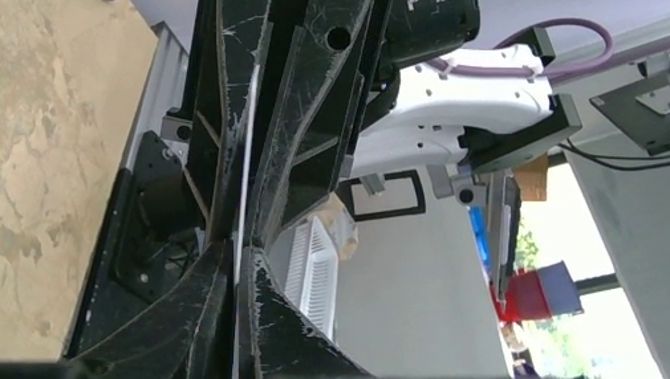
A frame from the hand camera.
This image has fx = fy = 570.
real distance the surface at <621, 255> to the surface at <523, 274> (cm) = 46
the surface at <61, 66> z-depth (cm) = 54
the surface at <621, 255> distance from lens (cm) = 288
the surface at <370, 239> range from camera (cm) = 311
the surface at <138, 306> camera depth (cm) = 55
